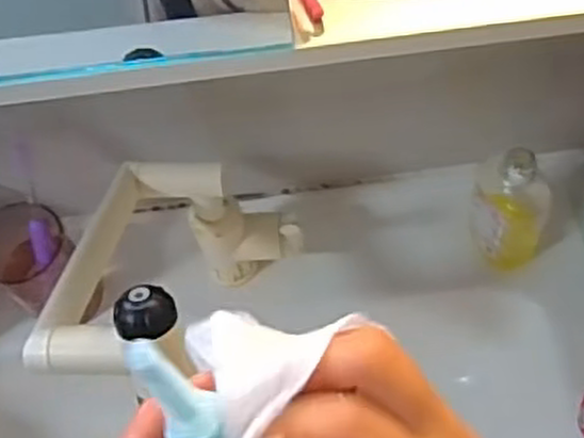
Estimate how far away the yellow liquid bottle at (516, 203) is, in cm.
64.8
